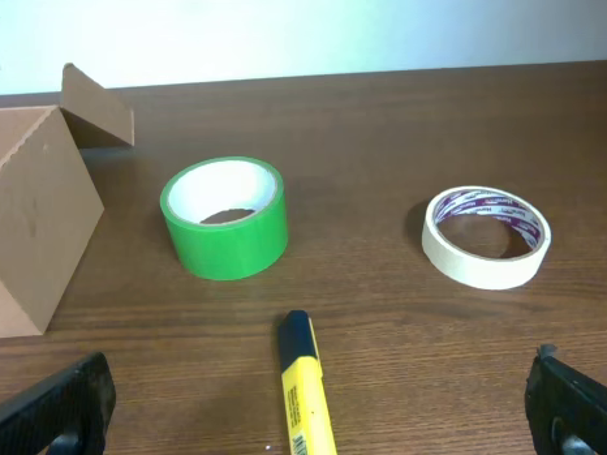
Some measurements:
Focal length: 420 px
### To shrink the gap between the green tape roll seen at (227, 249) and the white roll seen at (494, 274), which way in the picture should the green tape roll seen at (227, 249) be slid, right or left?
right

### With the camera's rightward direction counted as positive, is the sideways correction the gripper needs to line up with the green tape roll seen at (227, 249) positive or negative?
negative

